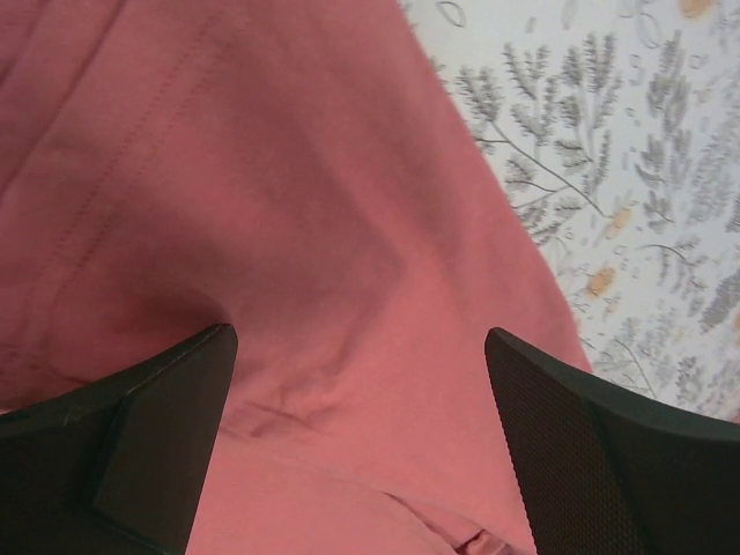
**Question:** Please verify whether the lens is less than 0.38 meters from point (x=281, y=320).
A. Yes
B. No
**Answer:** A. Yes

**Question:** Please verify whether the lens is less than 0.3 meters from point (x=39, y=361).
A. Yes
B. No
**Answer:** A. Yes

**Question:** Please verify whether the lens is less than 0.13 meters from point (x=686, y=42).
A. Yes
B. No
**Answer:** B. No

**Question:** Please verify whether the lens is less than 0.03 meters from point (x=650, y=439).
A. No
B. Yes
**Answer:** A. No

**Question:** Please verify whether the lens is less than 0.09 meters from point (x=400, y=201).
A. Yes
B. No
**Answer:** B. No

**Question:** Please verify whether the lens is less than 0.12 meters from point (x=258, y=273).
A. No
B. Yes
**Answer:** A. No

